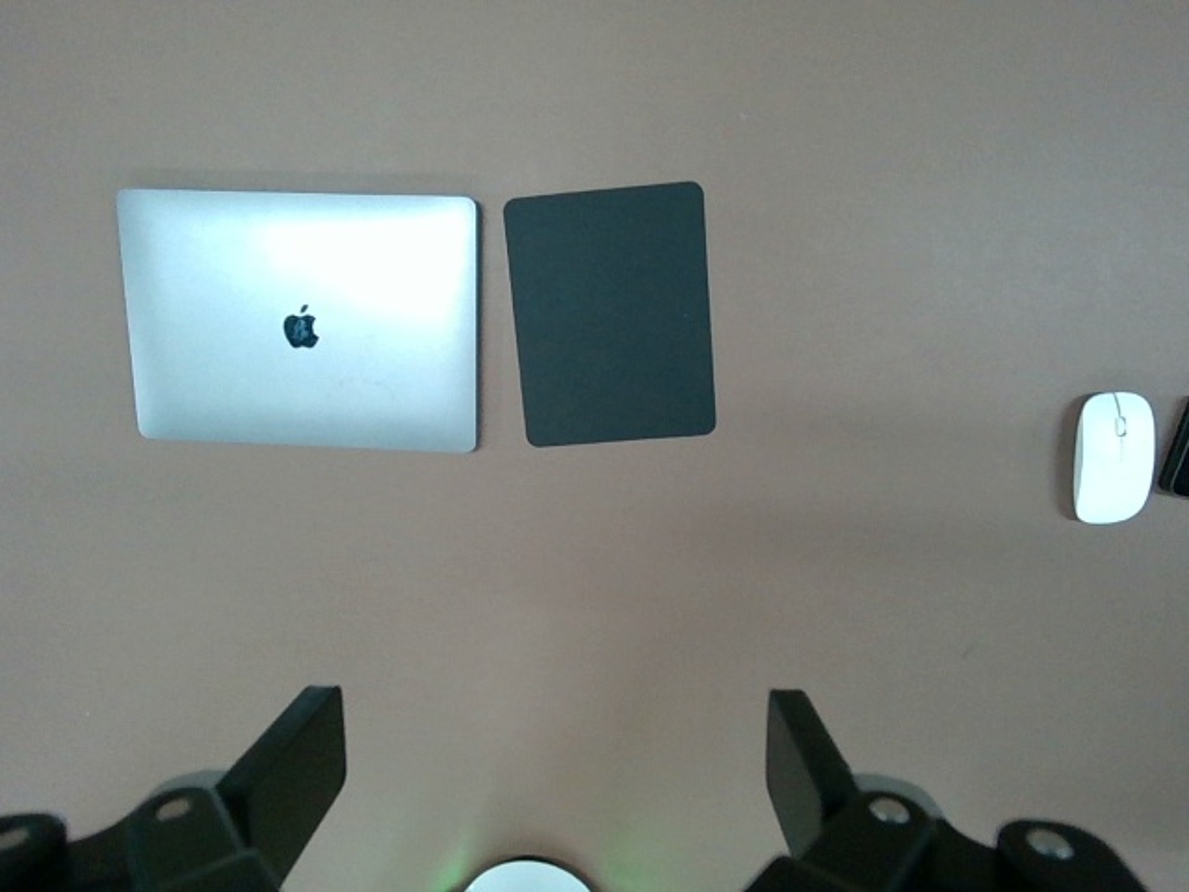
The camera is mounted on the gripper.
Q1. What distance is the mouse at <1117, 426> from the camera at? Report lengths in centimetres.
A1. Maybe 58.4 centimetres.

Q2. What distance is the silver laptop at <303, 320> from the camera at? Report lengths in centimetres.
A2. Maybe 61.0 centimetres.

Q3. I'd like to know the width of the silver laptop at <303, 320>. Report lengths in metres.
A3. It measures about 0.211 metres.

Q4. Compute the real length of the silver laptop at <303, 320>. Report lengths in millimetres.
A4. around 306 millimetres

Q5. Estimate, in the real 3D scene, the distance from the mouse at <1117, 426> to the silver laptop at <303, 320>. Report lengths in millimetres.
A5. That's roughly 682 millimetres.

